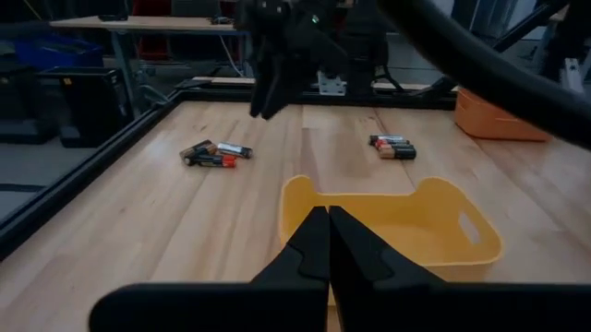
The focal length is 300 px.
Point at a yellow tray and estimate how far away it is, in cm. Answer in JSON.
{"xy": [429, 222], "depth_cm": 27.7}
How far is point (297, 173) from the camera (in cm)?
38.6
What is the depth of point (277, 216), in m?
0.313
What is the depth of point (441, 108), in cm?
60.2
